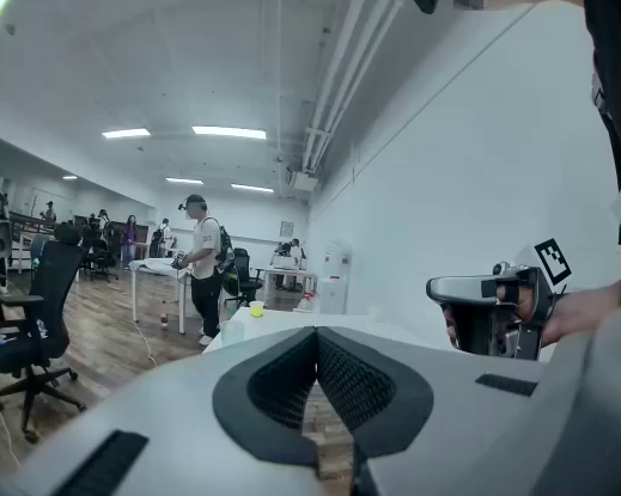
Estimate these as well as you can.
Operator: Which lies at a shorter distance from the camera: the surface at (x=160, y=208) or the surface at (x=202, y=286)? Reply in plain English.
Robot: It's the surface at (x=202, y=286).
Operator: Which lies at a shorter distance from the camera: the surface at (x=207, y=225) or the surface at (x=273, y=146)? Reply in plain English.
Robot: It's the surface at (x=207, y=225).
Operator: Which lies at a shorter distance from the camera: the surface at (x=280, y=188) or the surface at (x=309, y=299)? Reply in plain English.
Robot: It's the surface at (x=309, y=299).
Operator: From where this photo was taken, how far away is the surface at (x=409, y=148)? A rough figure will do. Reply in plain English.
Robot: I'd say 1.1 meters.
